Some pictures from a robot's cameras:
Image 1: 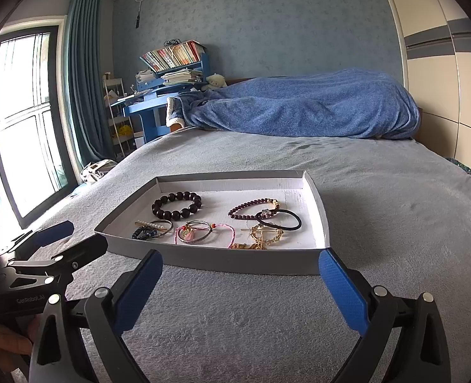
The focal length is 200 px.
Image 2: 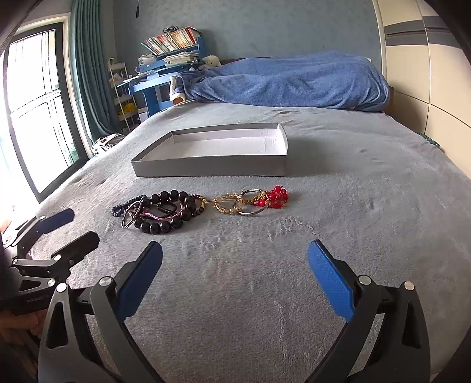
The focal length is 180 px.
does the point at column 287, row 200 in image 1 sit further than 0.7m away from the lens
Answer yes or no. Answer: no
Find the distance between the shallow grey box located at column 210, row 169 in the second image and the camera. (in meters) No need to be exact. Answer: about 0.29m
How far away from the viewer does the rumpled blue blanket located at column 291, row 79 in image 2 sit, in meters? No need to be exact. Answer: about 0.87m
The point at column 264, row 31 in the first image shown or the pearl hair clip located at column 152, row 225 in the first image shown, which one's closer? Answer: the pearl hair clip located at column 152, row 225 in the first image shown
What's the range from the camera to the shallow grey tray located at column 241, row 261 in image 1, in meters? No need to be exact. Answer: about 0.18m
